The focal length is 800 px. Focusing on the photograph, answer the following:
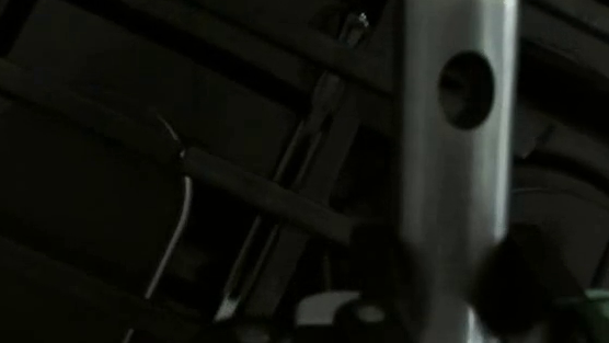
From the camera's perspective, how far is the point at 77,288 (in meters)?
0.247

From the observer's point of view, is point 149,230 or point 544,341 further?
point 149,230

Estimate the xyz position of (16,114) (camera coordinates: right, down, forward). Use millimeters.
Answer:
(-104, -21, 291)

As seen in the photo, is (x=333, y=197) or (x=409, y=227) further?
(x=333, y=197)

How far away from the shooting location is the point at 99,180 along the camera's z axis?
0.955 feet

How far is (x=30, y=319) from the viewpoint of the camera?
282 mm

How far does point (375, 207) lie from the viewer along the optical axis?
0.947 ft

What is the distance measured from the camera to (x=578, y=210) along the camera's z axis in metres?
0.314

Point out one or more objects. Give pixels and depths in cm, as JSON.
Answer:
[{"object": "handle", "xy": [460, 148], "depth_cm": 16.3}]

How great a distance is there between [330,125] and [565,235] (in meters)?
0.106

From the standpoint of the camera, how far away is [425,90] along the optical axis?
0.163 metres

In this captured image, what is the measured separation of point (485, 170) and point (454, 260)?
0.019 metres

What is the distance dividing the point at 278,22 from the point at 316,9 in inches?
2.02

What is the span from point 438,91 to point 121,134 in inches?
4.95

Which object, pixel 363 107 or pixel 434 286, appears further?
pixel 363 107

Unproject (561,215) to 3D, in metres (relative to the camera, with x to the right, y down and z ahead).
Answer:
(0.100, 0.017, 0.312)

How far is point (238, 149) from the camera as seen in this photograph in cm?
30.8

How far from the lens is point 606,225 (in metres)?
0.313
